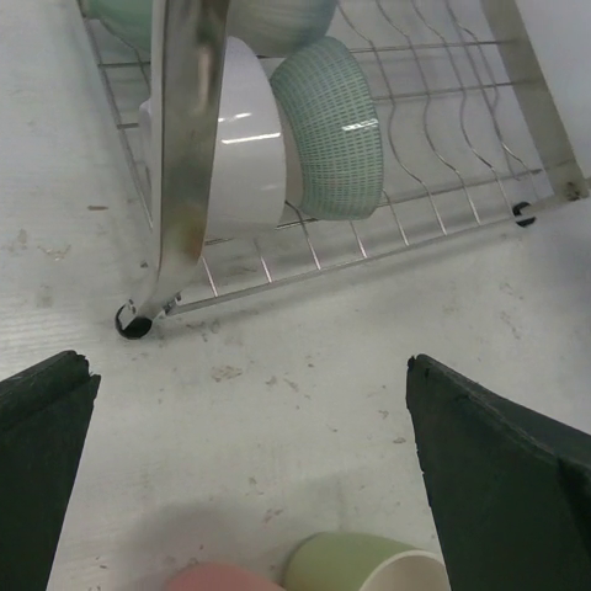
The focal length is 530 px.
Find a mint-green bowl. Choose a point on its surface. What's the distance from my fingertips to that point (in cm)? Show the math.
Where the fingertips would meet: pixel (245, 362), depth: about 14.9 cm
Mint-green bowl: pixel (319, 85), depth: about 28.6 cm
Forward = object depth - fingertip depth = 28.6 - 14.9 = 13.7 cm
Right of the fingertips: about 3.5 cm
Down from the fingertips: about -13.3 cm
Straight-line distance = sqrt(forward^2 + right^2 + down^2) = sqrt(13.7^2 + 3.5^2 + (-13.3)^2) = 19.4 cm
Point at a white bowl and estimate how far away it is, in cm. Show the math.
Location: (246, 187)
Edge pixels: (244, 235), (259, 63)
Apparent size = sqrt((259 - 244)^2 + (235 - 63)^2) = 173 px
Real size: about 8.9 cm
Distance = focal length * real size / apparent size = 530 * 8.9 / 173 = 27.3 cm
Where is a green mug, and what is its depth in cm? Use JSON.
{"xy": [341, 560], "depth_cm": 29.7}
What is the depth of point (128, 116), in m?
0.377
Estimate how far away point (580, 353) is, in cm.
49.9
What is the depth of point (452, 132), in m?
0.493
